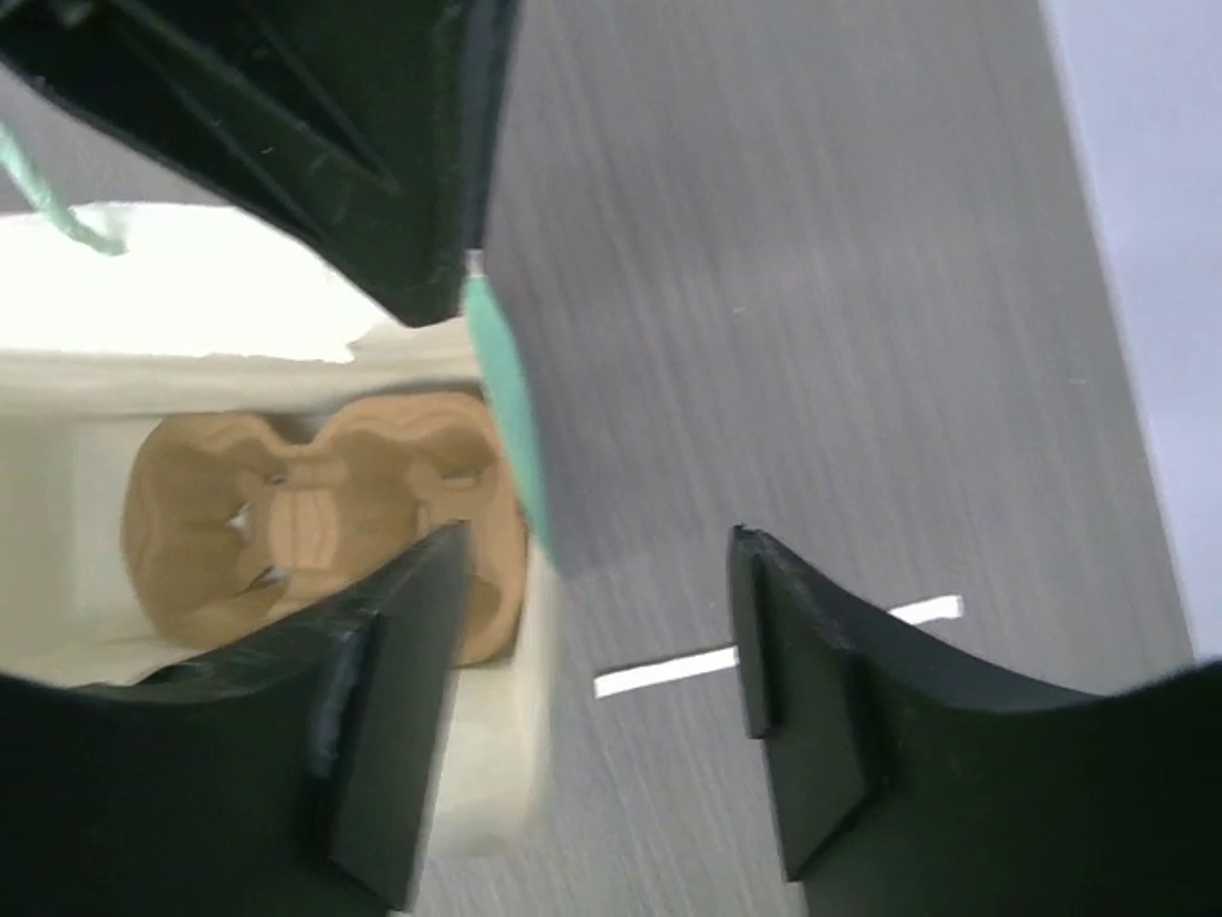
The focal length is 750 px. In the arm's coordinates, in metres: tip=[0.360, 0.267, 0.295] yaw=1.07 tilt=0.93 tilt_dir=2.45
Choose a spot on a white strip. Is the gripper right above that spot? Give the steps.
White strip: pixel (948, 606)
Spot straight below the gripper: (486, 503)
Offset right in the picture ≈ 0.292 m
Offset up in the picture ≈ -0.066 m
Picture right, in the arm's axes = (cos(yaw), sin(yaw)) = (cos(1.07), sin(1.07)) = (0.480, 0.877)
Picture up, in the arm's axes = (-sin(yaw), cos(yaw)) = (-0.877, 0.480)
Move = offset right * picture right + offset up * picture up = 0.292 * (0.480, 0.877) + (-0.066) * (-0.877, 0.480) = (0.198, 0.224) m
Target = tip + move = (0.360, 0.267) + (0.198, 0.224) = (0.558, 0.491) m
Distance to move = sqrt(0.198^2 + 0.224^2) = 0.299 m
Lined up (within 0.02 m)? 0.299 >= 0.02, so no
